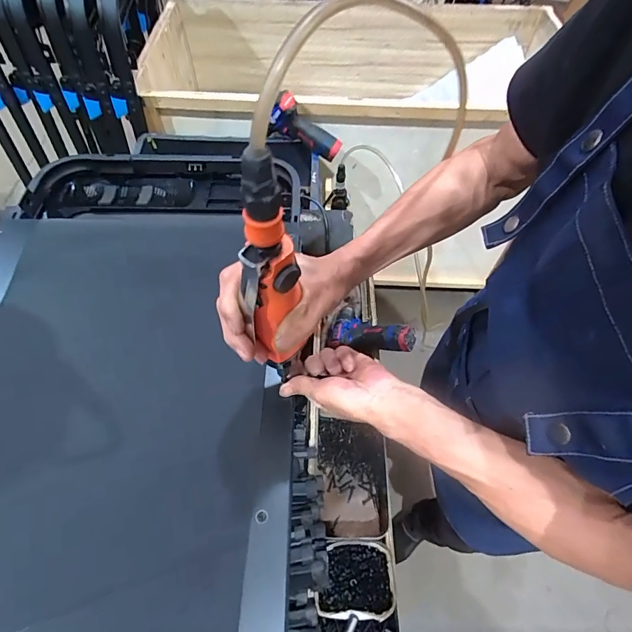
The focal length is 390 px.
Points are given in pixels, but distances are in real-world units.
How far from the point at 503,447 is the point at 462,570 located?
1.061m

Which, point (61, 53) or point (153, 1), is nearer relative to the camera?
point (61, 53)

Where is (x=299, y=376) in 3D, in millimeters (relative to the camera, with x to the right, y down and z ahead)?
(-20, 73, 474)

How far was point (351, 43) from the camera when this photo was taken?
4.677 ft

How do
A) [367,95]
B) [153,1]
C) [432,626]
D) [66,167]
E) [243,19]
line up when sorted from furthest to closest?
1. [367,95]
2. [243,19]
3. [153,1]
4. [432,626]
5. [66,167]

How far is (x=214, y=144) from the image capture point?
3.478 ft

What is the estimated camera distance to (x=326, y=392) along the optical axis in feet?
1.440

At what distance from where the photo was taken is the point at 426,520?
1064 mm

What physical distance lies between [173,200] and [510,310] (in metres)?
0.622

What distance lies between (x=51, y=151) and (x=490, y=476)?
1.334m

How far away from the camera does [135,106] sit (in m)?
1.002

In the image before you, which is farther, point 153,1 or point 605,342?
point 153,1

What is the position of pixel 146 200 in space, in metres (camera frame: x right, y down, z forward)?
(-0.319, -0.217, 0.740)

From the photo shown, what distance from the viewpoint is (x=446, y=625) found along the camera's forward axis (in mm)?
1081

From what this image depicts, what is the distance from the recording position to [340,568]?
64.0 centimetres

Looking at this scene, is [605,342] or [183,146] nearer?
[605,342]

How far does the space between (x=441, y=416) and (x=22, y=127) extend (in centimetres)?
126.2

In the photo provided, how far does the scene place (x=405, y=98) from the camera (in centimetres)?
151.2

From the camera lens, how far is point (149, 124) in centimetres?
105.8

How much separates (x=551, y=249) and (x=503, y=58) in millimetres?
1543

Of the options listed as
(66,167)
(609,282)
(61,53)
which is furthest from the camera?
(61,53)

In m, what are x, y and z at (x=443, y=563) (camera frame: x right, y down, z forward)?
(0.390, 0.758, 1.207)

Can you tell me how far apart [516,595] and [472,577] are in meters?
0.117
